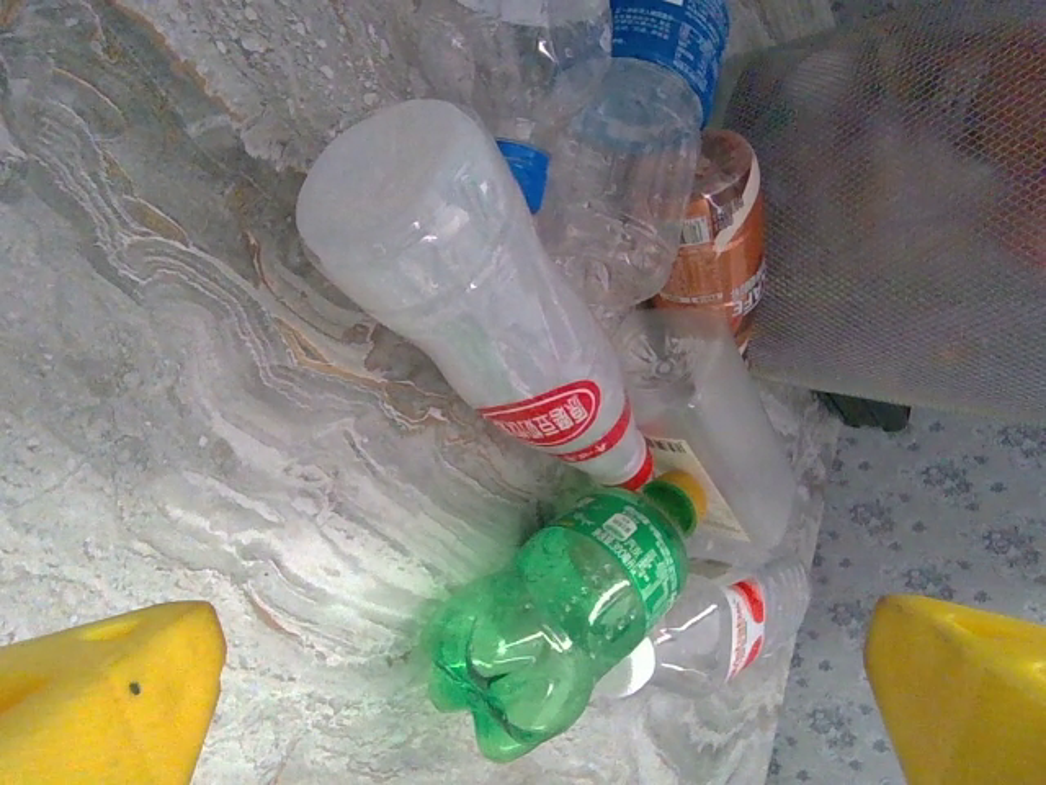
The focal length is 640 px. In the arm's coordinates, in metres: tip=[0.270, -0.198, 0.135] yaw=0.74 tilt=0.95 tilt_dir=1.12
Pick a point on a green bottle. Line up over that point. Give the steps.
Green bottle: pixel (564, 628)
Where the gripper would land: (173, 488)
Error right in the image ≈ 0.105 m
Error up in the image ≈ -0.066 m
Image right, in the arm's axes = (cos(yaw), sin(yaw)) = (cos(0.74), sin(0.74)) = (0.738, 0.674)
Image up, in the arm's axes = (-sin(yaw), cos(yaw)) = (-0.674, 0.738)
Move = error right * image right + error up * image up = 0.105 * (0.738, 0.674) + (-0.066) * (-0.674, 0.738) = (0.122, 0.022) m
Target = tip + move = (0.270, -0.198) + (0.122, 0.022) = (0.392, -0.176) m
Length of the move = sqrt(0.122^2 + 0.022^2) = 0.124 m
Lined up to begin with (within 0.02 m)? 0.124 >= 0.02, so no
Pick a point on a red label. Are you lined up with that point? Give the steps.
Red label: pixel (556, 419)
Where the gripper would land: (173, 488)
Error right in the image ≈ 0.101 m
Error up in the image ≈ 0.010 m
Image right, in the arm's axes = (cos(yaw), sin(yaw)) = (cos(0.74), sin(0.74)) = (0.738, 0.674)
Image up, in the arm's axes = (-sin(yaw), cos(yaw)) = (-0.674, 0.738)
Move = error right * image right + error up * image up = 0.101 * (0.738, 0.674) + 0.010 * (-0.674, 0.738) = (0.068, 0.075) m
Target = tip + move = (0.270, -0.198) + (0.068, 0.075) = (0.338, -0.123) m
Length of the move = sqrt(0.068^2 + 0.075^2) = 0.101 m
Lined up (within 0.02 m)? 0.101 >= 0.02, so no
